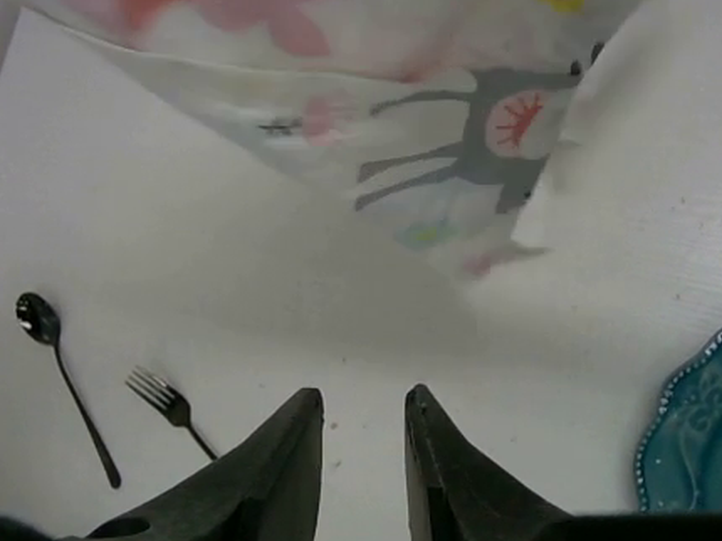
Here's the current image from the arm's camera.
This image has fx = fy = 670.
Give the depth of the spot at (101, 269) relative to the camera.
60.9 centimetres or so.
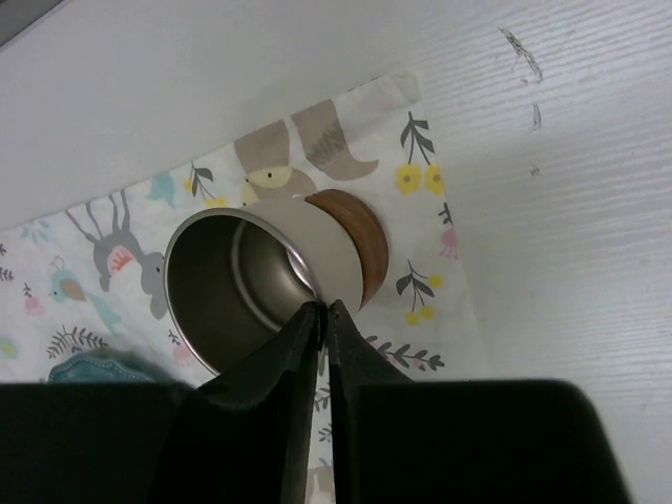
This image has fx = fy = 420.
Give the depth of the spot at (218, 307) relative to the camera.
19.3 centimetres or so.
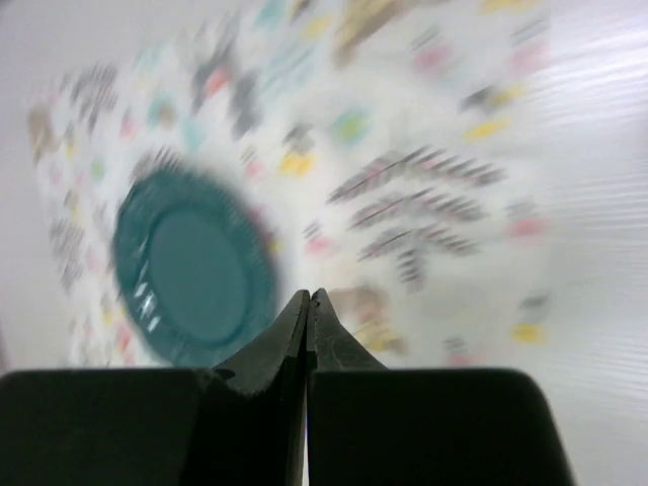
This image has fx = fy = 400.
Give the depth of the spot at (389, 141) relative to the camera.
26.0 centimetres or so.
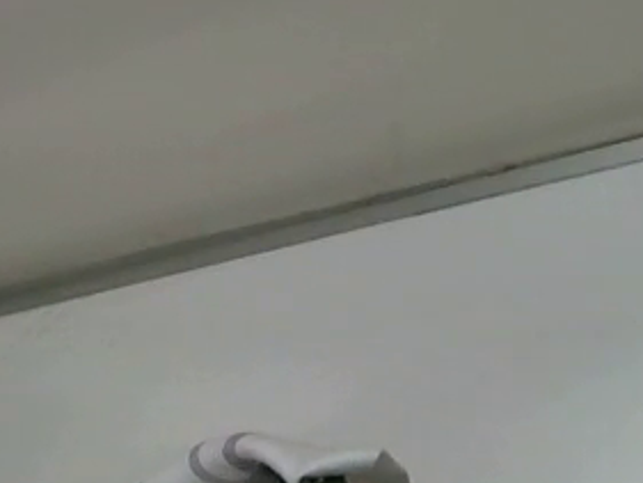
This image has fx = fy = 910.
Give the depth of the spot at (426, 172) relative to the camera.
78.3 centimetres or so.
